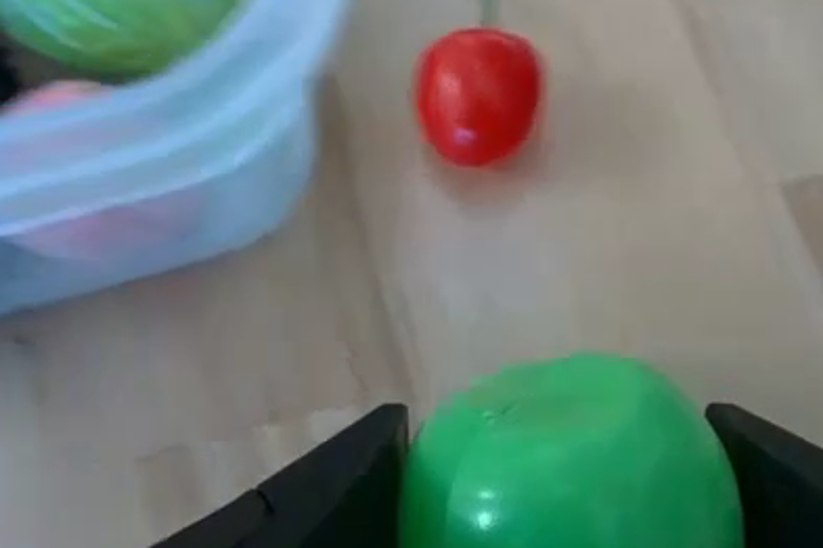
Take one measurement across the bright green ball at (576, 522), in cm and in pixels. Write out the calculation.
Actual size: about 4.4 cm
Edges: (401, 522), (742, 522)
Apparent size = 742 - 401 = 341 px
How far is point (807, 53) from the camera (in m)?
0.151
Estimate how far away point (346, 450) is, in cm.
8.4
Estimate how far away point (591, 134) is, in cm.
14.2
